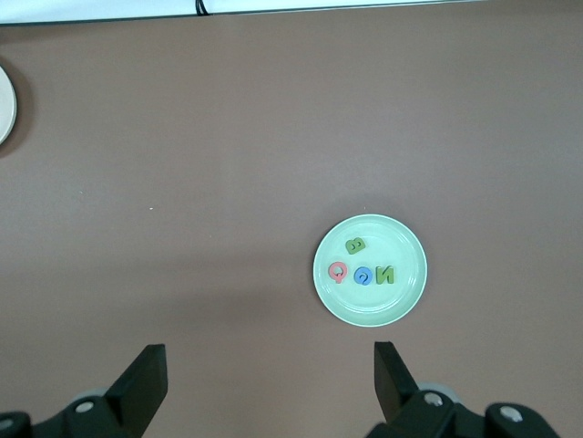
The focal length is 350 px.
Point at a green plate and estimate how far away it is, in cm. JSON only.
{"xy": [369, 262], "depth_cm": 62.9}
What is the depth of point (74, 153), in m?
0.642
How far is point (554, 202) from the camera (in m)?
0.625
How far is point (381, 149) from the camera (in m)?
0.629
